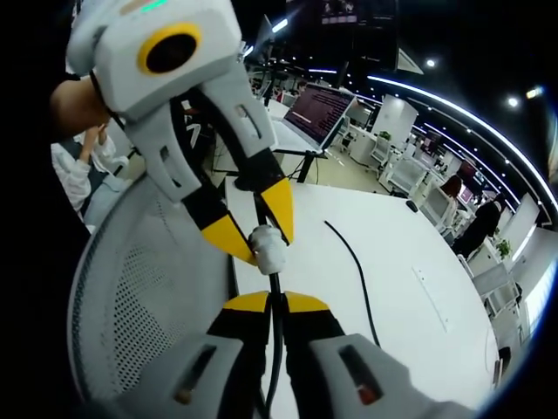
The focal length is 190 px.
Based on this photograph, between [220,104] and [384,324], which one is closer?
[220,104]

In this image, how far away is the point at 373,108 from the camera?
16.524ft

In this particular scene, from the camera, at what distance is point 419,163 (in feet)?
8.55

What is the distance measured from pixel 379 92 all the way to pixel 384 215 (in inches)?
253.82

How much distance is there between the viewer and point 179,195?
9.4 centimetres

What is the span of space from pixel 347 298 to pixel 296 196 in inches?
14.40

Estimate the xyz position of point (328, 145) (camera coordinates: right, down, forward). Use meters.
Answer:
(0.171, -0.228, 0.595)

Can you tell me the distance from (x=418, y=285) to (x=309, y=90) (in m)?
0.89

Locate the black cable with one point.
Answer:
(275, 283)

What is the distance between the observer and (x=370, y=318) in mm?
321

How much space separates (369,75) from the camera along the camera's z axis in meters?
4.16

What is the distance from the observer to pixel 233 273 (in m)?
0.35

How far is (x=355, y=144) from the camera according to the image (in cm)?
428.7

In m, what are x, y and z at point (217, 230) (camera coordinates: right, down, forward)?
(-0.036, 0.011, 0.105)

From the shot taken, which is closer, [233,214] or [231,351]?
[231,351]

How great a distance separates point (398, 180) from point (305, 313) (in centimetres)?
324.2

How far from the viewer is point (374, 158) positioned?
3.90 m

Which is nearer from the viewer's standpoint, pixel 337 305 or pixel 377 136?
pixel 337 305
